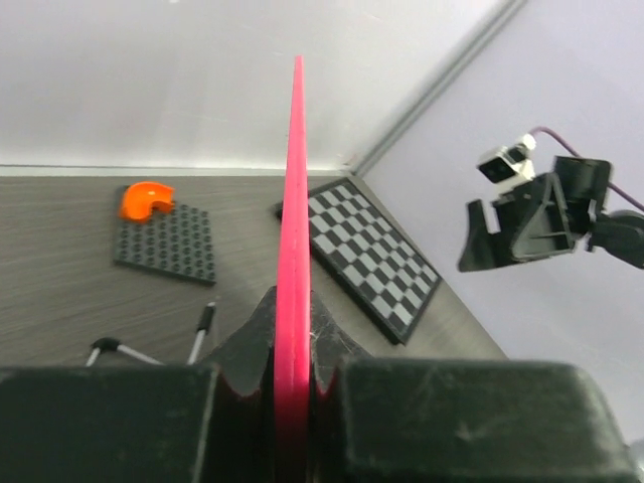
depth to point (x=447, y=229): 41.3 in
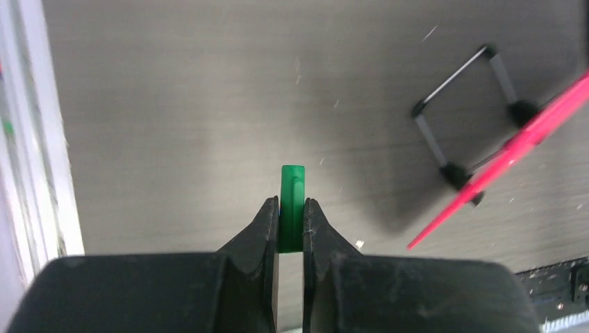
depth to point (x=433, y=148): 16.4 in
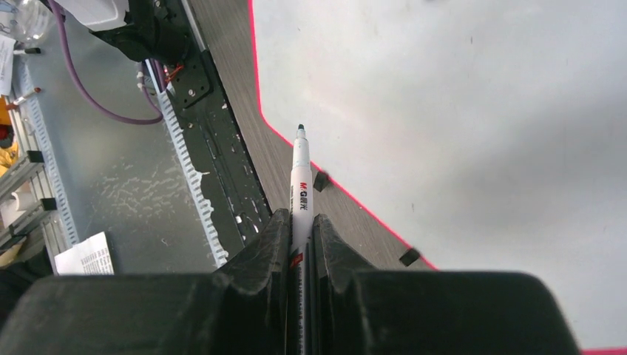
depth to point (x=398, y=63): 8.7 in
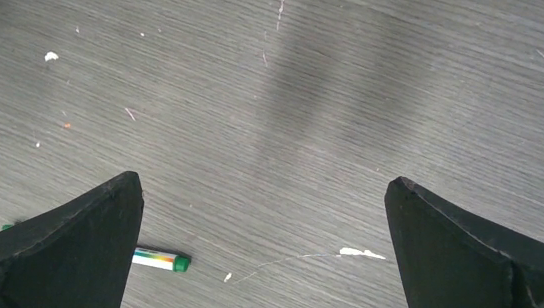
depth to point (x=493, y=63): 8.6 in
